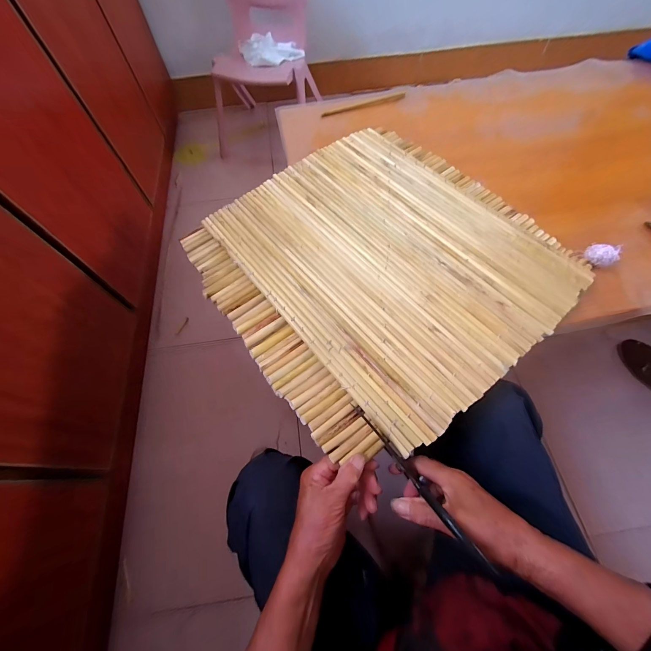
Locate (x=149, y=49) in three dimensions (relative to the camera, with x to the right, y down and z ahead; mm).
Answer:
(-597, -938, 1022)

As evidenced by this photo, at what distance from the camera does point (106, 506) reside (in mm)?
607

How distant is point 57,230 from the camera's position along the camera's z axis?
55.4 cm

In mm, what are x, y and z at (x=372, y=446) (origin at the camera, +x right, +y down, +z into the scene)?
(50, 130, 322)

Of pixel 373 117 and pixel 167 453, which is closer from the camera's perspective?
pixel 373 117

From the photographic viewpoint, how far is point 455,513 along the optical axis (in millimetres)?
256

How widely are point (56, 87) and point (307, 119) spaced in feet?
1.64

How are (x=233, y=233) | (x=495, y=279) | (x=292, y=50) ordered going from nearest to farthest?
(x=495, y=279) < (x=233, y=233) < (x=292, y=50)

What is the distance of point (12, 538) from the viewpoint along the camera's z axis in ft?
1.48

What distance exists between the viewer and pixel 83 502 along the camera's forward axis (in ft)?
1.84

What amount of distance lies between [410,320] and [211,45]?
1.51 metres

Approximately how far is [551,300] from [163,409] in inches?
34.96

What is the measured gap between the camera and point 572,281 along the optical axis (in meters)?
0.41

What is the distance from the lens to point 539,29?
150.1 centimetres

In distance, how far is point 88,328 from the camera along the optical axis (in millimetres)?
594

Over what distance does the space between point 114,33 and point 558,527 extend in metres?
1.40

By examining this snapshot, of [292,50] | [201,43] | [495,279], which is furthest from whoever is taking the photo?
[201,43]

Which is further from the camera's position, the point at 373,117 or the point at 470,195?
the point at 373,117

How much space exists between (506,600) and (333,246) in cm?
45.4

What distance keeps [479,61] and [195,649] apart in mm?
2195

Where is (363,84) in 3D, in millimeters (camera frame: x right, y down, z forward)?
(183, -1168, 1460)

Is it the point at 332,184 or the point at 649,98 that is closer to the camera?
the point at 332,184

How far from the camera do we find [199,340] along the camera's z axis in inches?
35.46
